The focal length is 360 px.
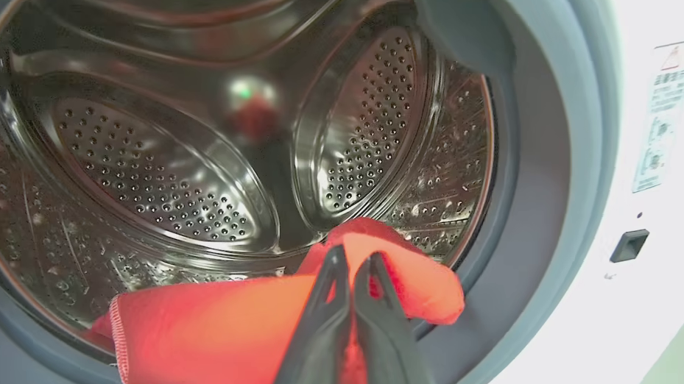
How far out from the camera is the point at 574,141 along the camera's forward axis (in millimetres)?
141

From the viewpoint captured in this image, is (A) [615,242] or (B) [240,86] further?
(B) [240,86]

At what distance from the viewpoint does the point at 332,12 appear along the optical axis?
1.274 ft

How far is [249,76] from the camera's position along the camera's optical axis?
40.9cm

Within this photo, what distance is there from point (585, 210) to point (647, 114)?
0.05 meters

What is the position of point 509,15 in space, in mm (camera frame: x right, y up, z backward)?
(51, 54, -108)

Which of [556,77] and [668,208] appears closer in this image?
[556,77]

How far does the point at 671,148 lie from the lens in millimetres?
162

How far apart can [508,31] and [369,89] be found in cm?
33.3

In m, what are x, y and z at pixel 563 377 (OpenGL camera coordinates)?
(0.154, -0.131, -0.245)

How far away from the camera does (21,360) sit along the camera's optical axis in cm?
18.2

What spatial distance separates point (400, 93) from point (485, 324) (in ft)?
0.99

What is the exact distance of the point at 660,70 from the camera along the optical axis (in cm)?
13.5

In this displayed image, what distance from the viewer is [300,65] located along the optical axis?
1.362 feet

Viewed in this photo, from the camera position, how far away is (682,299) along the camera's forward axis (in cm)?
21.8

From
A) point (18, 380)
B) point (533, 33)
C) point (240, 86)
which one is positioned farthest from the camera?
point (240, 86)

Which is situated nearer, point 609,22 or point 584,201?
point 609,22

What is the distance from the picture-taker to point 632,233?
190 millimetres

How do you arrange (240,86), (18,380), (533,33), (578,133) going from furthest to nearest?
(240,86)
(18,380)
(578,133)
(533,33)

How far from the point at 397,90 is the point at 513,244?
29.0cm

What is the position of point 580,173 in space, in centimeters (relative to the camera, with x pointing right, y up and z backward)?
(10.3, 0.8, -15.2)

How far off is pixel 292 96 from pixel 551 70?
0.35 meters

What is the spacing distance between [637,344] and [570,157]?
0.599ft
